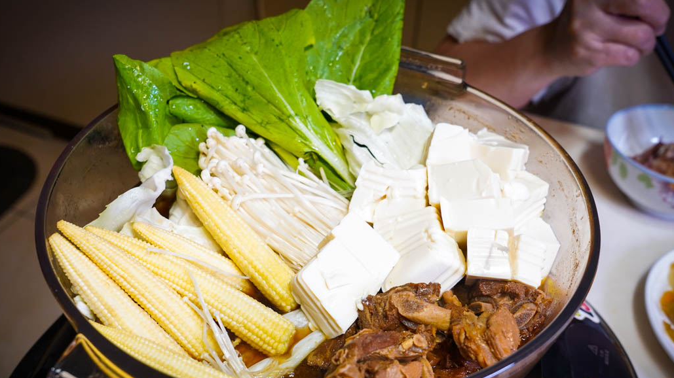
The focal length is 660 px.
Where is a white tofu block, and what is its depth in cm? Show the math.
Pixel: (343, 274)
Endpoints: (312, 322), (373, 231)
Apparent span = √((373 − 312)² + (322 − 231)²) = 110 px
Real span ≈ 4.9 cm
Distance from the camera = focal length × real span / apparent span = 660 × 4.9 / 110 = 29.4 cm
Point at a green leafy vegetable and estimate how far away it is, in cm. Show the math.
Pixel: (263, 84)
Endpoints: (213, 36), (353, 178)
Apparent span = √((353 − 213)² + (178 − 36)²) = 199 px
Real span ≈ 10.9 cm
Distance from the camera = focal length × real span / apparent span = 660 × 10.9 / 199 = 36.2 cm
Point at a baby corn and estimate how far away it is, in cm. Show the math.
Pixel: (212, 294)
Endpoints: (86, 227), (288, 343)
Apparent span = √((288 − 86)² + (343 − 227)²) = 233 px
Real span ≈ 10.4 cm
Distance from the camera = focal length × real span / apparent span = 660 × 10.4 / 233 = 29.5 cm
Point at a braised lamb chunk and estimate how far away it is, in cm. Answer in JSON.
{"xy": [378, 365], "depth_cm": 25.1}
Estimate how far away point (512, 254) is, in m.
0.299
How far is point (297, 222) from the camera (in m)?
0.348
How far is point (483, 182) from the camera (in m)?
0.315
